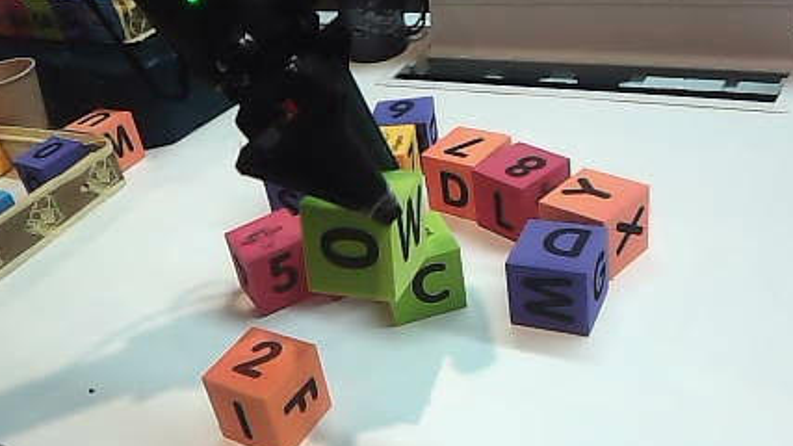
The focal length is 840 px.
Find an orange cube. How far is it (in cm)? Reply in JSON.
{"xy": [104, 123], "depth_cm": 84.7}
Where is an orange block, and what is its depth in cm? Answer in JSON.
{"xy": [266, 387], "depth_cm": 47.7}
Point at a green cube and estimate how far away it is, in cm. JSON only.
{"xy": [357, 257], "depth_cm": 42.2}
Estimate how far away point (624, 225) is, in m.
0.55
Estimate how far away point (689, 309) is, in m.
0.53
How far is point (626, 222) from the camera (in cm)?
55.2
